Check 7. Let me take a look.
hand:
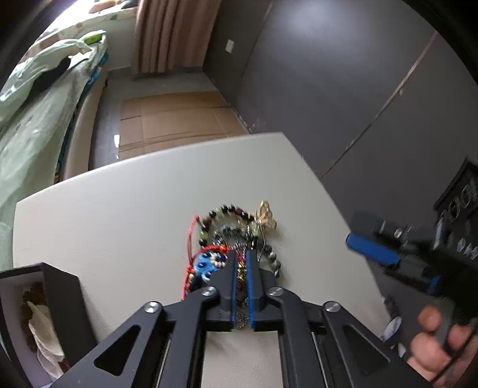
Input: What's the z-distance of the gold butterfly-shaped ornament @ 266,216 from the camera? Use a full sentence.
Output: Seen from the camera, the gold butterfly-shaped ornament @ 266,216 lies at a depth of 7.6 inches.
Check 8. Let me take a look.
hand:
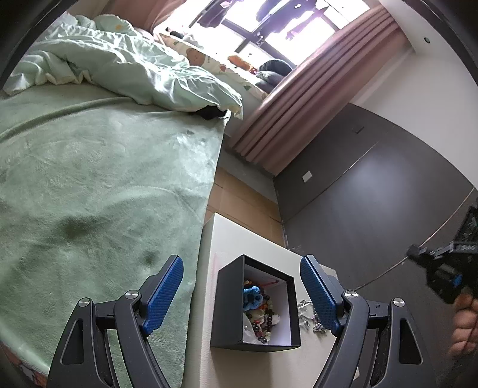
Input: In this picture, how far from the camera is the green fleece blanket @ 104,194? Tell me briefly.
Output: The green fleece blanket @ 104,194 sits 8.0 inches from the camera.
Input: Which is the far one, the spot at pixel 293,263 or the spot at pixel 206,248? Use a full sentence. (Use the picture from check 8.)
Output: Looking at the spot at pixel 293,263 and the spot at pixel 206,248, the one further back is the spot at pixel 293,263.
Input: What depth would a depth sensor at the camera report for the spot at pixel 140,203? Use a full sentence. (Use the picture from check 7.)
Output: Looking through the camera, the spot at pixel 140,203 is about 6.6 inches away.
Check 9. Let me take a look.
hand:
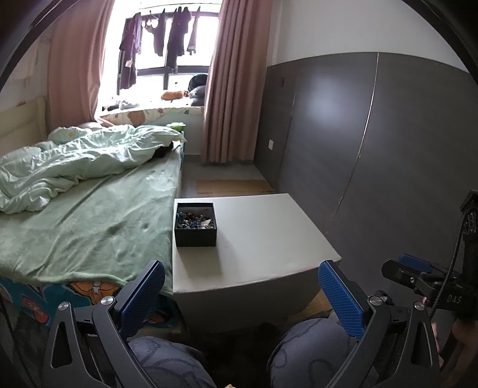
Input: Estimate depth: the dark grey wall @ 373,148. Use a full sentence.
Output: The camera's distance to the dark grey wall @ 373,148 comes out to 24.3 inches.
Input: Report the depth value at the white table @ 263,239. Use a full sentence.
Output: The camera's distance to the white table @ 263,239 comes out to 19.7 inches.
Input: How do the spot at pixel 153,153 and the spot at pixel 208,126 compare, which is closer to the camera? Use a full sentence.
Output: Checking the spot at pixel 153,153 against the spot at pixel 208,126, the one with less depth is the spot at pixel 153,153.
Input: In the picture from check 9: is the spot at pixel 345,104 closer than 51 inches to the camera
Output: Yes.
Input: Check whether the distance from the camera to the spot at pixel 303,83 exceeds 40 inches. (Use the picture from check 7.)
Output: No.
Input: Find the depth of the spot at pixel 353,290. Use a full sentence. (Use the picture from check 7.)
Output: As far as I can tell, the spot at pixel 353,290 is 7.2 inches from the camera.
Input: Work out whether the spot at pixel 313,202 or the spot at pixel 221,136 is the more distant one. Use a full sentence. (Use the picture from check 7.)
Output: Seen from the camera, of the spot at pixel 313,202 and the spot at pixel 221,136 the further one is the spot at pixel 221,136.
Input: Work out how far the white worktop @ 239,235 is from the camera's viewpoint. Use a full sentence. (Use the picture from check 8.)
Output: In camera coordinates, the white worktop @ 239,235 has a depth of 13.3 inches.
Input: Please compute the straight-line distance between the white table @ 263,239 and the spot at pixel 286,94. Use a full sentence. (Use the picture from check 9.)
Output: Between the white table @ 263,239 and the spot at pixel 286,94, the distance is 51.9 inches.
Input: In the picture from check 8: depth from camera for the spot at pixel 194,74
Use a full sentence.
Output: As far as I can tell, the spot at pixel 194,74 is 24.2 inches from the camera.
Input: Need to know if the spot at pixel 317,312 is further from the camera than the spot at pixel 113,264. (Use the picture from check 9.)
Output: Yes.
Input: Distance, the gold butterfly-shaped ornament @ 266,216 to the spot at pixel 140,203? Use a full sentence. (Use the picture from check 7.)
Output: From the gold butterfly-shaped ornament @ 266,216 to the spot at pixel 140,203 it is 5.2 inches.
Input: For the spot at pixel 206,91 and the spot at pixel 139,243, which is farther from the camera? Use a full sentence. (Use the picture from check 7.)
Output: Of the spot at pixel 206,91 and the spot at pixel 139,243, the one with the larger depth is the spot at pixel 206,91.
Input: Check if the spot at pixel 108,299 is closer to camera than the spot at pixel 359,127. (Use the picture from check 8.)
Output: Yes.
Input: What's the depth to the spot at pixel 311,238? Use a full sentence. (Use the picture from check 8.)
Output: Seen from the camera, the spot at pixel 311,238 lies at a depth of 43.8 inches.
